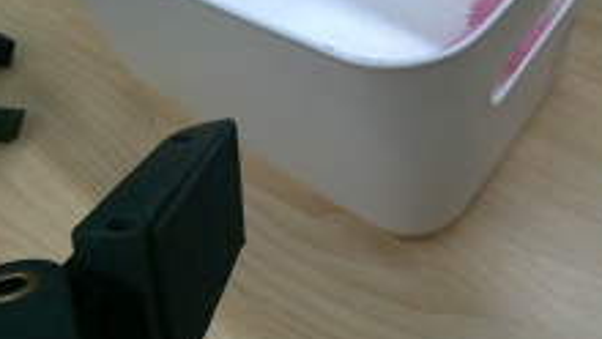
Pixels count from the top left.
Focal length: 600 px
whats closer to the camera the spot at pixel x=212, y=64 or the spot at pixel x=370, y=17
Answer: spot at pixel x=212, y=64
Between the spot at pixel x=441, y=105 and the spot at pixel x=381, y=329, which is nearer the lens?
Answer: spot at pixel x=441, y=105
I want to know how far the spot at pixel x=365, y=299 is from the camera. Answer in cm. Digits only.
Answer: 29.5
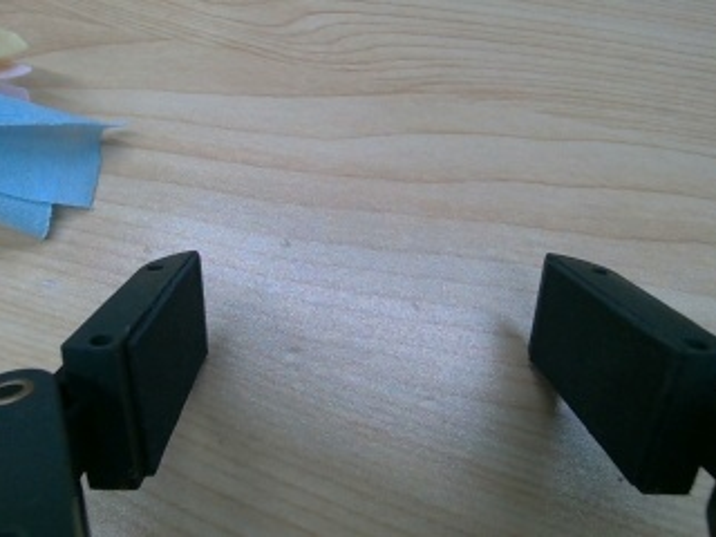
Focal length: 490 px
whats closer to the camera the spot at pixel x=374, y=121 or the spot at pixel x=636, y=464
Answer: spot at pixel x=636, y=464
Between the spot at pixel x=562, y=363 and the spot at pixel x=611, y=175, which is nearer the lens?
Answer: spot at pixel x=562, y=363
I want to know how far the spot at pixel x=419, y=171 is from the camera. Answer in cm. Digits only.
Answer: 12.6
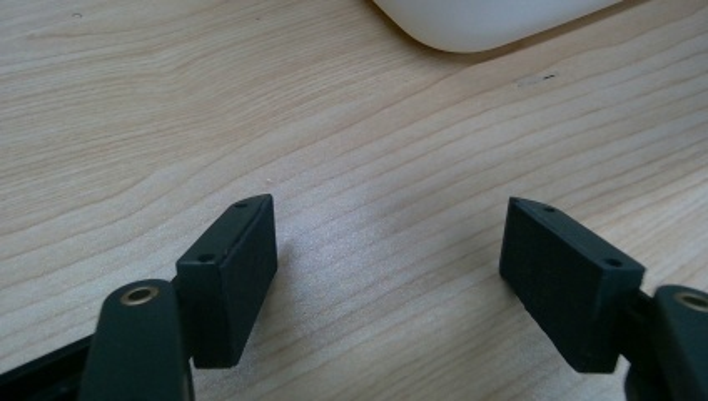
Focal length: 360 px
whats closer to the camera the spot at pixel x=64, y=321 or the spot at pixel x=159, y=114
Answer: spot at pixel x=64, y=321
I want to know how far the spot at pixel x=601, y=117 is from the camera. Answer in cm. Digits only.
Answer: 13.5
